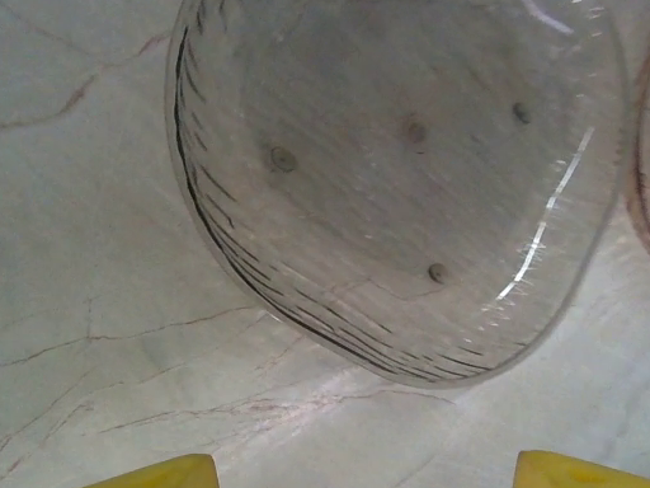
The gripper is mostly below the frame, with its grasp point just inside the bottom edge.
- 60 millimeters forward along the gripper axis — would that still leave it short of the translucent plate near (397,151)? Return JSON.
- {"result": true}
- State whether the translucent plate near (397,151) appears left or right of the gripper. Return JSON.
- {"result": "right"}
